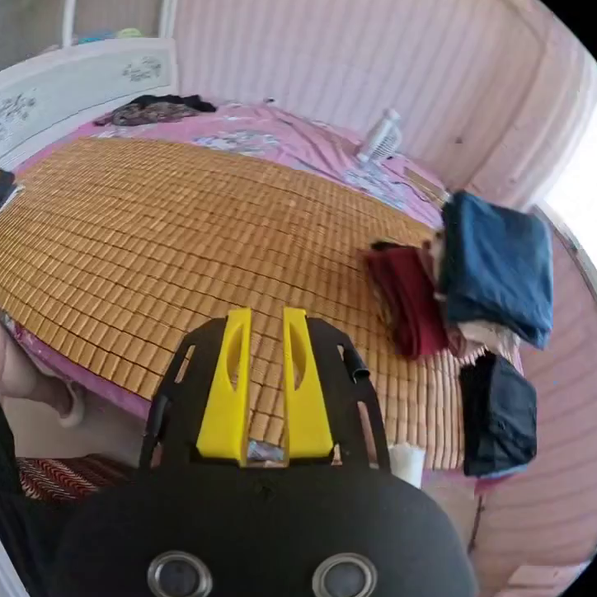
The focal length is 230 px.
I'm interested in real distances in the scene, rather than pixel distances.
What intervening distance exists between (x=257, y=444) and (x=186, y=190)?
719mm

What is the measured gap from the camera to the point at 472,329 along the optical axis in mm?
422

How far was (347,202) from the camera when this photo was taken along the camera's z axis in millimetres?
840

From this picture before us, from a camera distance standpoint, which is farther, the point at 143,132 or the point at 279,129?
the point at 279,129

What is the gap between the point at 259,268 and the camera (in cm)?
52.0

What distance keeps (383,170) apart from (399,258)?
1.042 metres

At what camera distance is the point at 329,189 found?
0.864m

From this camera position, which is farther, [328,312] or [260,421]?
[328,312]

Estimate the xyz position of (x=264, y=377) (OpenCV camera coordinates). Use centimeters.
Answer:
(-5.7, 13.6, 38.1)

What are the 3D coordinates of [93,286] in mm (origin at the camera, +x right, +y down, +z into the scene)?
(-430, -32, 366)

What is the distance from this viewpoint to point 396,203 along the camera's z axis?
1.000m

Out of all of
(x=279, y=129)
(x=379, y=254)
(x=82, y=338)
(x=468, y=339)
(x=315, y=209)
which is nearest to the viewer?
(x=82, y=338)

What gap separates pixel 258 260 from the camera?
53.4cm

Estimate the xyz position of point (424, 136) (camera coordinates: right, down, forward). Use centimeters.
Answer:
(113.5, -139.3, 158.8)

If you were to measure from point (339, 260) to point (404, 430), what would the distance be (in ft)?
1.422

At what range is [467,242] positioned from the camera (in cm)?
39.3

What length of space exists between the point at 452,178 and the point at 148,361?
2.536 meters

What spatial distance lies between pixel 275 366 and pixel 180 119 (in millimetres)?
1535

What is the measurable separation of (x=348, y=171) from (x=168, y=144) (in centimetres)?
86.4

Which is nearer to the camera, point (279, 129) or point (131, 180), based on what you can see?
point (131, 180)

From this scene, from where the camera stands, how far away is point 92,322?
0.326 m

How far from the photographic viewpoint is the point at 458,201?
0.419m

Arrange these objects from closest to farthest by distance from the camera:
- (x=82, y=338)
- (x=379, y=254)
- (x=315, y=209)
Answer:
(x=82, y=338), (x=379, y=254), (x=315, y=209)
